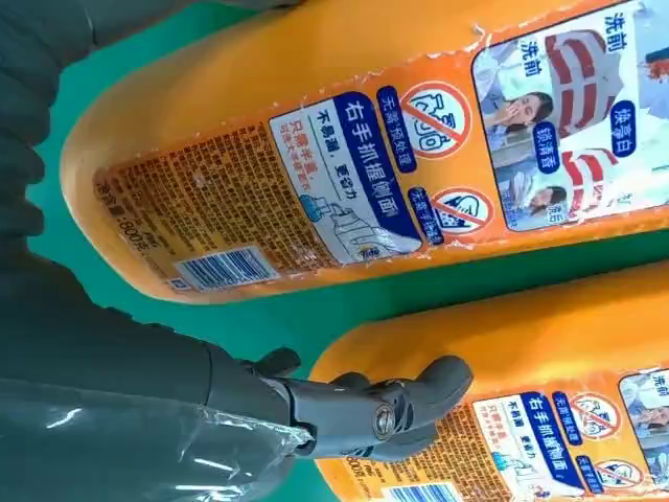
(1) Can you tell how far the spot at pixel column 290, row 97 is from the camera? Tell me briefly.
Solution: Approximately 0.101 meters.
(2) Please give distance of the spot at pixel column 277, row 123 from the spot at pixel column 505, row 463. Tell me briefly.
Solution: Approximately 0.123 meters.
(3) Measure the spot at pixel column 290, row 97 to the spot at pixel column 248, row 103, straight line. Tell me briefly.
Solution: Straight line: 0.011 meters.
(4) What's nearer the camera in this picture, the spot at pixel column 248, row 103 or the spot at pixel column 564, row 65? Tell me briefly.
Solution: The spot at pixel column 564, row 65, by the look of it.
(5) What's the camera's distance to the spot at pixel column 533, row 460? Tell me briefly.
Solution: Roughly 0.137 meters from the viewpoint.
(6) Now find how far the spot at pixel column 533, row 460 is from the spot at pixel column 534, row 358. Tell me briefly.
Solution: That's roughly 0.036 meters.
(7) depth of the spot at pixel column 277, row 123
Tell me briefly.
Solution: I'd say 0.104 meters.
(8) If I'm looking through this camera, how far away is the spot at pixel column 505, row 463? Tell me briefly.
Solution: The depth is 0.141 meters.
